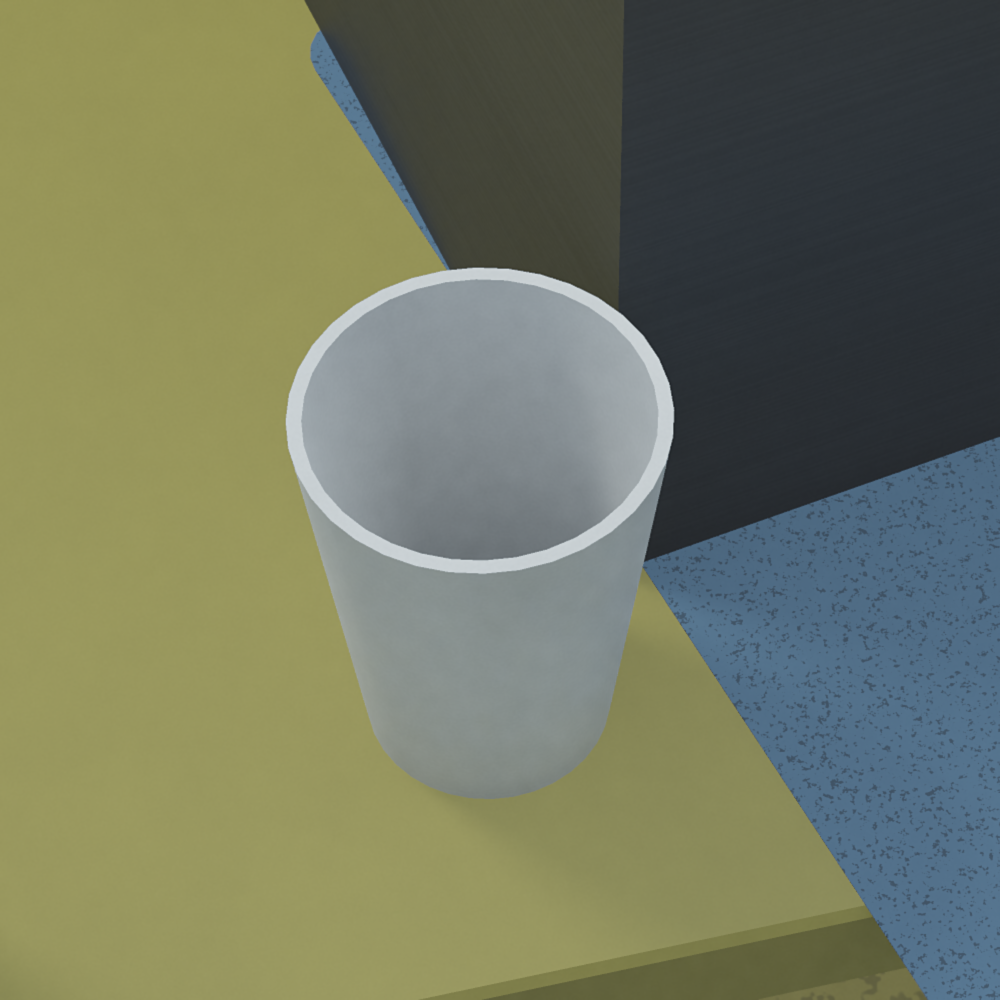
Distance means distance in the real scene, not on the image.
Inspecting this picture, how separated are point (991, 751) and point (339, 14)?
251 millimetres

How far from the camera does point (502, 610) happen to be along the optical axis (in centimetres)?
68.5

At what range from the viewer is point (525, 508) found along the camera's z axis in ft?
2.502

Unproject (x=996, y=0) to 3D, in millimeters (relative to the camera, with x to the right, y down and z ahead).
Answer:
(97, -98, 692)

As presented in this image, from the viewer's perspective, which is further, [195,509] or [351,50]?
[351,50]

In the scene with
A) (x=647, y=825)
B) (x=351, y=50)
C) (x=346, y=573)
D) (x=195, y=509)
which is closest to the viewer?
(x=346, y=573)

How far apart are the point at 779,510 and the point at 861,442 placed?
0.025m

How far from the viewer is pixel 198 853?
0.751 meters

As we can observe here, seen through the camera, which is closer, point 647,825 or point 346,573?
point 346,573

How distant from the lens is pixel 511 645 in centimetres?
69.8

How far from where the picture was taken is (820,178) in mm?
713

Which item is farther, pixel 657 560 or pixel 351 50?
pixel 351 50

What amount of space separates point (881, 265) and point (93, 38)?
248mm

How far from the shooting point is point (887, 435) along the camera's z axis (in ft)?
2.609

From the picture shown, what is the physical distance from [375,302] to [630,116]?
0.234 feet

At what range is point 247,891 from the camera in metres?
0.745

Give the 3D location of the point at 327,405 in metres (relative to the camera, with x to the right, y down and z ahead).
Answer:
(-0.035, -0.019, 0.712)

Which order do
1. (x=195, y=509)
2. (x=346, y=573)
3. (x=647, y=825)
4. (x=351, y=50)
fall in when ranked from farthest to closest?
(x=351, y=50), (x=195, y=509), (x=647, y=825), (x=346, y=573)

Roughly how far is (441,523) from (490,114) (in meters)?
0.089

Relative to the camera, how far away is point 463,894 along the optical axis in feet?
2.441

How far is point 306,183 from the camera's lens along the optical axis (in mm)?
865

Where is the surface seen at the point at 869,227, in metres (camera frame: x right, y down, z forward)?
(0.077, -0.057, 0.732)

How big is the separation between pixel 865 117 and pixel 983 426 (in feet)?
0.415
